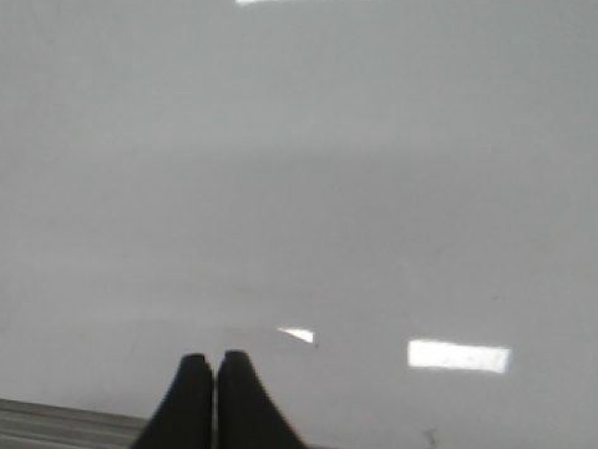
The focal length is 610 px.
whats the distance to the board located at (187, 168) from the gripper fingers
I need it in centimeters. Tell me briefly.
6.9 centimetres.

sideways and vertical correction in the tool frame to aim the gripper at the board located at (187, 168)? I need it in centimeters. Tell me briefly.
Shift 0.8 centimetres left and 2.8 centimetres up.

